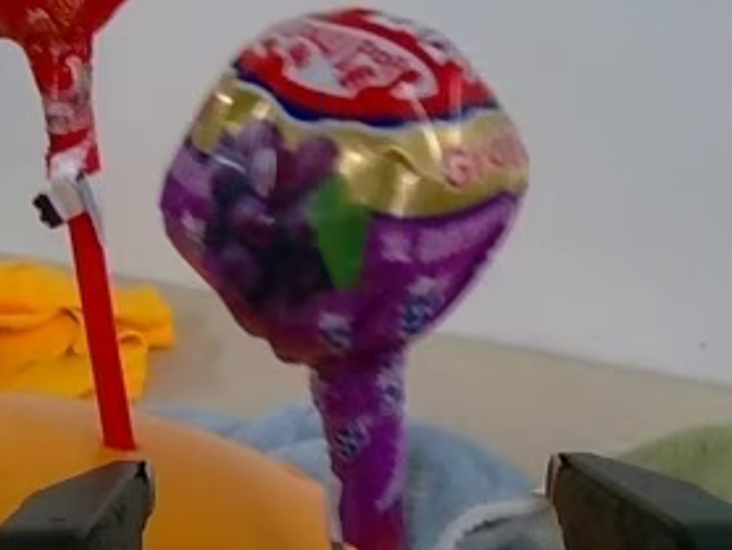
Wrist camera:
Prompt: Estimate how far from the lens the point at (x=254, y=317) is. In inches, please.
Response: 3.6 inches

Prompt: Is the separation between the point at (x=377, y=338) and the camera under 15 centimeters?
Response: Yes

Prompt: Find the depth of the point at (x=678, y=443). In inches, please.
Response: 14.6 inches

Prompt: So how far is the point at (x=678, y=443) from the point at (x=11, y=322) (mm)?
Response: 342 millimeters

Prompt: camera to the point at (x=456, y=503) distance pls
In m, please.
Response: 0.372 meters

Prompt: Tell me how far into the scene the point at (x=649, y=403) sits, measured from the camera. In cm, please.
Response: 55.6 centimeters

